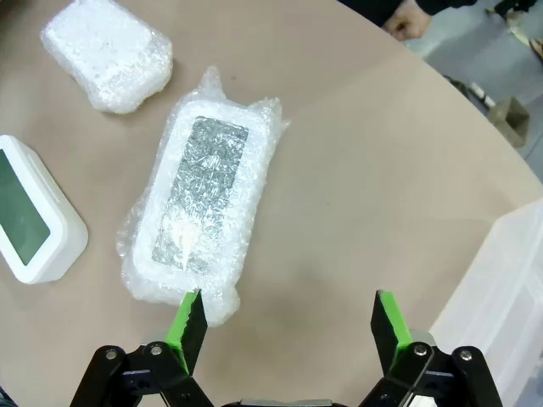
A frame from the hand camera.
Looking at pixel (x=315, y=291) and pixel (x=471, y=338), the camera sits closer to pixel (x=471, y=338).
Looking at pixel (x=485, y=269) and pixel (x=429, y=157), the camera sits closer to pixel (x=485, y=269).
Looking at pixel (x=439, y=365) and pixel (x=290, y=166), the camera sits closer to pixel (x=439, y=365).
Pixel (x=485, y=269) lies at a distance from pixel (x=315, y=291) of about 6 inches.
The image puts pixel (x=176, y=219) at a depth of 8 inches.
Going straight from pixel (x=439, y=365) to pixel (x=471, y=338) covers 5 inches.
